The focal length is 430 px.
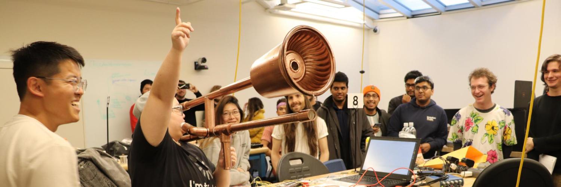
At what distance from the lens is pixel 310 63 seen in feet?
3.30

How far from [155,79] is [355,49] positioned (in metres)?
8.22

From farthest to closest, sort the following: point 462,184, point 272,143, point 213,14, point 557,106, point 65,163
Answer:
point 213,14
point 272,143
point 557,106
point 462,184
point 65,163

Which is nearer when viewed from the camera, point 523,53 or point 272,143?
point 272,143

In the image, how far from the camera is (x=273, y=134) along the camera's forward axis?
3857 mm

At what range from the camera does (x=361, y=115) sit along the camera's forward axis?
408cm

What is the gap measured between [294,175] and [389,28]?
6.73 m

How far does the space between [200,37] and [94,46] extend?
1.60 m

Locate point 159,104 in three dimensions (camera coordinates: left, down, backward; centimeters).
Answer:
(33, 3, -117)

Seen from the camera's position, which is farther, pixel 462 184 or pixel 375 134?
pixel 375 134

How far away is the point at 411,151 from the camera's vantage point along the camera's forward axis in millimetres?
2668

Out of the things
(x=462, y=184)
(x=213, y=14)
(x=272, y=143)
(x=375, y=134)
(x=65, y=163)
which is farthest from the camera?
(x=213, y=14)

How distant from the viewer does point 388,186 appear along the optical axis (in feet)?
7.89

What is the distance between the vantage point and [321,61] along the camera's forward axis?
1.02 m

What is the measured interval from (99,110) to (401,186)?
4380mm

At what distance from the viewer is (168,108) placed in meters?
1.19

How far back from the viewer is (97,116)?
560 centimetres

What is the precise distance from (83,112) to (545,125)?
4.84m

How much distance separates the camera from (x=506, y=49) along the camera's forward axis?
7383 mm

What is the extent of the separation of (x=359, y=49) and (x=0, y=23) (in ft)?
21.3

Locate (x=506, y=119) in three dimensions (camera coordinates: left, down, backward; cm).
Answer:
(-174, 20, -335)

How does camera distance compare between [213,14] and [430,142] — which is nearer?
[430,142]

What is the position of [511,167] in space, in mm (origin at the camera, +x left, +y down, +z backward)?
(-1005, 323, -1891)
